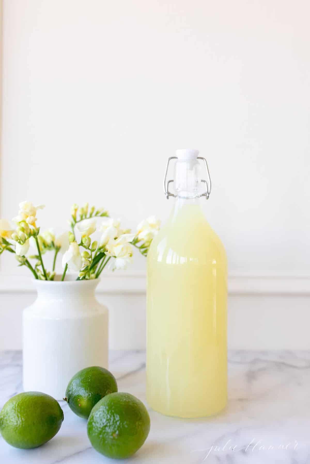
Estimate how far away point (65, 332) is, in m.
0.771
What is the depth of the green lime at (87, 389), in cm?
65.5
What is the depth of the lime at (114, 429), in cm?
54.5
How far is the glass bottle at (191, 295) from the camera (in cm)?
70.0
